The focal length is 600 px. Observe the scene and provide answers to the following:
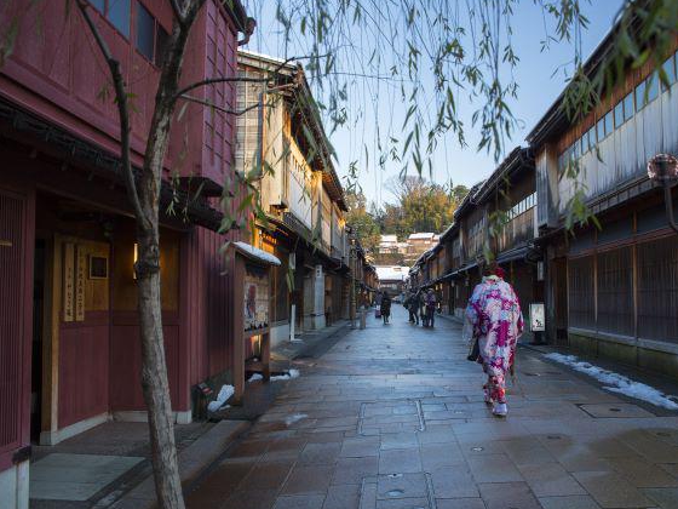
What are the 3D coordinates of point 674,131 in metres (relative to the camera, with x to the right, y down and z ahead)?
(5.78, -2.12, 10.25)

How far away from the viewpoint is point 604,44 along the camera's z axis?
11349 mm

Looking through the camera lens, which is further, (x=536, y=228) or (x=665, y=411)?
(x=536, y=228)

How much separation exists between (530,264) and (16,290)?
61.1 ft

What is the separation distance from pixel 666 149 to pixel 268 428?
840 cm

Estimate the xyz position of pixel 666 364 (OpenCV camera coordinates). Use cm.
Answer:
(596, 199, 1084)

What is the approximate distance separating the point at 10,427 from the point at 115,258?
380 centimetres

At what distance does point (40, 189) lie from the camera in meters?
4.99

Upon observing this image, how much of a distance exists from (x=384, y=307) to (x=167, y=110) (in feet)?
108

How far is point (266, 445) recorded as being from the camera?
22.3ft

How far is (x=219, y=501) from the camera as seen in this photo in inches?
198

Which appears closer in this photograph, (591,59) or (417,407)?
(417,407)

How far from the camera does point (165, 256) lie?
8.02 metres

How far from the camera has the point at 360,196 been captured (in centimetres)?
522

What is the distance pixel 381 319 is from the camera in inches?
1625

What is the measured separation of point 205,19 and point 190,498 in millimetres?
6347

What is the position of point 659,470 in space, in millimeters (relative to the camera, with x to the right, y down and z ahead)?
(2774, 1871, 5160)

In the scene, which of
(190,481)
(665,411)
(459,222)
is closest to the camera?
(190,481)

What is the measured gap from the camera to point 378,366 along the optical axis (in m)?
13.5

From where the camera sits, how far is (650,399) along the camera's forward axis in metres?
8.63

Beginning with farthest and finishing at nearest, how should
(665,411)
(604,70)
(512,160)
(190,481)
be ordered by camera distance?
(512,160)
(665,411)
(190,481)
(604,70)

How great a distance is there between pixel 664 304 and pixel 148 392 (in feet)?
34.7

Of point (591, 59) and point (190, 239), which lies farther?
point (591, 59)
